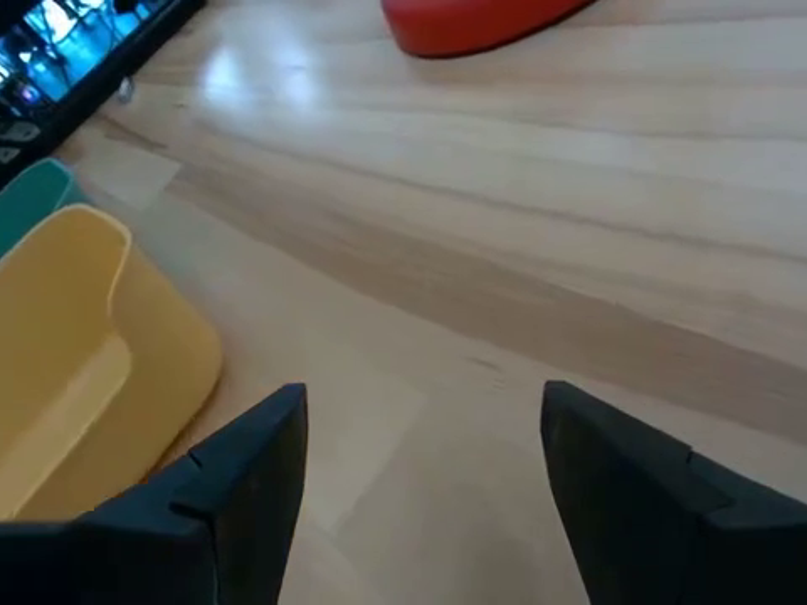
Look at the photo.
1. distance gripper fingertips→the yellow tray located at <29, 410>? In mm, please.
206 millimeters
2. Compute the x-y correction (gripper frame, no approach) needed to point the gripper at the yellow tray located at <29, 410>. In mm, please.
159 millimeters to the left; 71 millimeters down
